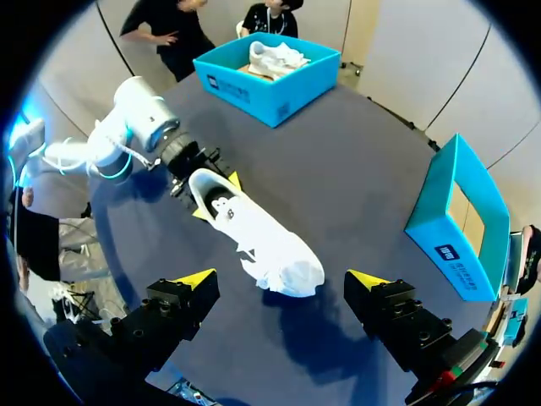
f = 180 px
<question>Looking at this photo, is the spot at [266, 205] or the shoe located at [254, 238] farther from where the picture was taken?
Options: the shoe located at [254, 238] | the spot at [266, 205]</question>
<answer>the spot at [266, 205]</answer>
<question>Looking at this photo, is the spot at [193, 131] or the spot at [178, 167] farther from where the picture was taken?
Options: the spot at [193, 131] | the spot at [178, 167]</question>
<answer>the spot at [193, 131]</answer>
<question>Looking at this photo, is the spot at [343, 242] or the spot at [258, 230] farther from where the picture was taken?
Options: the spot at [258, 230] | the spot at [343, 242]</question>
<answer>the spot at [343, 242]</answer>
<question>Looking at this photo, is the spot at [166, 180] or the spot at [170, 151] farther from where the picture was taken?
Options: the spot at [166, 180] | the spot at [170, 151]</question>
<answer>the spot at [166, 180]</answer>
